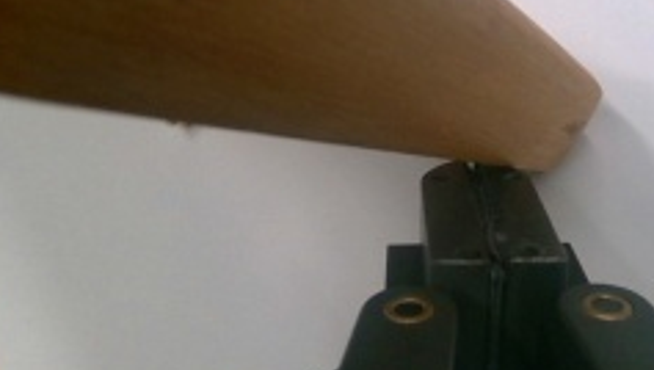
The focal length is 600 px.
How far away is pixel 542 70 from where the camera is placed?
0.08m

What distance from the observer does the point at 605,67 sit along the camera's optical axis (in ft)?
0.43

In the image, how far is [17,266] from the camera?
163 millimetres

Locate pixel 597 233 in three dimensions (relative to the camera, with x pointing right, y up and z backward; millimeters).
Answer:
(57, -10, -119)

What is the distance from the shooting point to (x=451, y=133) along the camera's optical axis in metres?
0.08

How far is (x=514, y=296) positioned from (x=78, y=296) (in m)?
0.12

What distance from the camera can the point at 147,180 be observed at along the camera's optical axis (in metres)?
0.16

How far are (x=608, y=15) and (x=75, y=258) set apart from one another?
5.64 inches

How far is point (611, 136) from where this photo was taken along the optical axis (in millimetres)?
126

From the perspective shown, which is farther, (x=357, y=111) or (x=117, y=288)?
(x=117, y=288)

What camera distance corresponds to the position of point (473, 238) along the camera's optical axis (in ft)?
0.26

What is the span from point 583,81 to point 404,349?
66mm

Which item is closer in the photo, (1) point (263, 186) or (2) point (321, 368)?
(2) point (321, 368)

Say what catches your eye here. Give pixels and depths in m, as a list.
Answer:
- handle (180, 1): 0.045 m

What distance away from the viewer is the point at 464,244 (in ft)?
0.26

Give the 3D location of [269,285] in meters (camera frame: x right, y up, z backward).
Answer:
(-0.012, -0.022, -0.139)

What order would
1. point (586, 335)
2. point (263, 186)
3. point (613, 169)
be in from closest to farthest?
point (586, 335), point (613, 169), point (263, 186)

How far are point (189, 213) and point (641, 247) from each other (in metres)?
0.10
